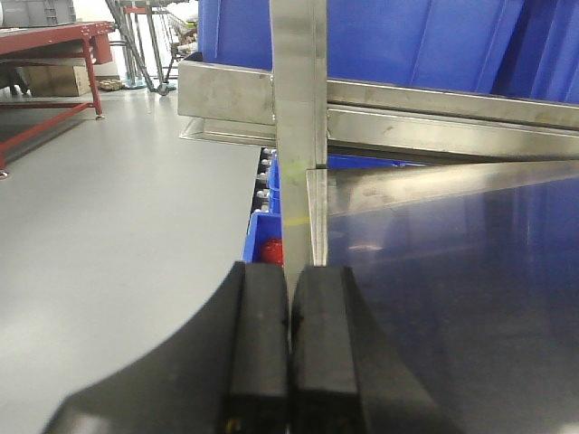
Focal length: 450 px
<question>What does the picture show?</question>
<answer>A gripper's dark fingers point toward a metal workbench with an upright post, with blue panels behind it and a grey floor to the left.</answer>
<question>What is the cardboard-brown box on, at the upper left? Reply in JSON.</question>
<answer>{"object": "brown box", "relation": "on", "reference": "red-framed table or rack"}</answer>
<question>Can you see whether the point at x=253, y=74 or the point at x=135, y=182 is farther from the camera?</question>
<answer>The point at x=135, y=182</answer>
<question>For this image, determine the depth of the steel upright post at pixel x=298, y=136. Measure in millimeters.</question>
<answer>About 550 mm</answer>
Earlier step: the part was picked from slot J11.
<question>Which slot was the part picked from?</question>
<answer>Slot J11</answer>
<question>Has the point at x=52, y=150 got more than 5000 mm of space between it and the camera? Reply YES or NO.</question>
<answer>NO</answer>
<question>Do you think the point at x=97, y=346 or the point at x=360, y=315 is closer to the camera?</question>
<answer>The point at x=360, y=315</answer>
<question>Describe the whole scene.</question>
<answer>A dark gripper reaches in from the bottom edge toward a shiny metal work surface and a metal upright. Blue panels stand behind a metal rail at the back. On the left is an open grey floor with a red-framed table or rack in the background.</answer>
